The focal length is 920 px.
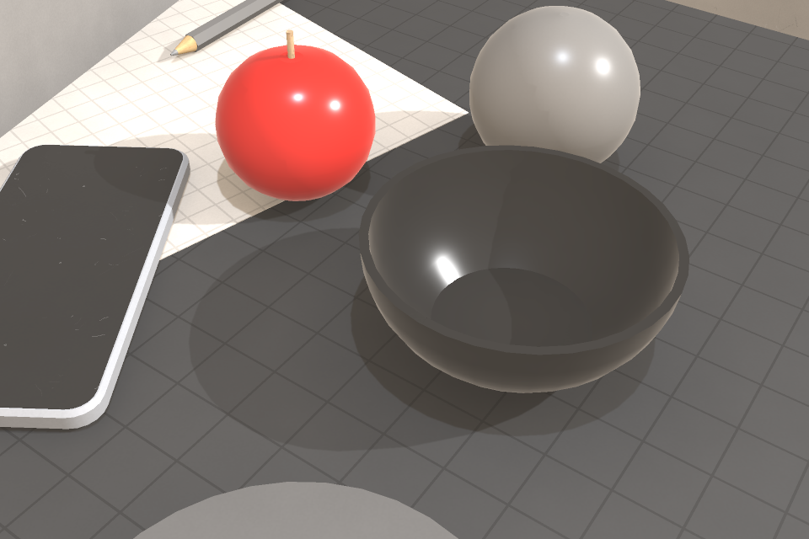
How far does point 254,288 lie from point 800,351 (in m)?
0.19

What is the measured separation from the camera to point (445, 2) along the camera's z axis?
1.648 ft

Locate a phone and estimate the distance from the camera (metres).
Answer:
(77,273), 0.318 metres

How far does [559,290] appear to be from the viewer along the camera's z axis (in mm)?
321

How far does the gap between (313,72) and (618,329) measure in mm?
140

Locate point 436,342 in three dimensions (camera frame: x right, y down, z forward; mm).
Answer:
(9, 20, 257)

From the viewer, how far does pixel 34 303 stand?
30.6 cm

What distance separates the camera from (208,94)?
42.4cm

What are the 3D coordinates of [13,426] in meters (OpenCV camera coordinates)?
(-0.117, 0.047, 0.275)

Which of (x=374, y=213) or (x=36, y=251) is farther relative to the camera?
(x=36, y=251)

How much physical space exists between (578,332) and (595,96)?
8.9cm

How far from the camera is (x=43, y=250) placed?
12.85 inches

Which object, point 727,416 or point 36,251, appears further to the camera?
point 36,251

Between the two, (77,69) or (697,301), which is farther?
(77,69)

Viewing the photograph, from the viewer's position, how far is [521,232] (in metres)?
0.33

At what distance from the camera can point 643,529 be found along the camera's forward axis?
0.25 meters

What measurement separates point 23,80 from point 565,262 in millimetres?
247

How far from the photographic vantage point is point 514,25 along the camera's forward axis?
0.35 m
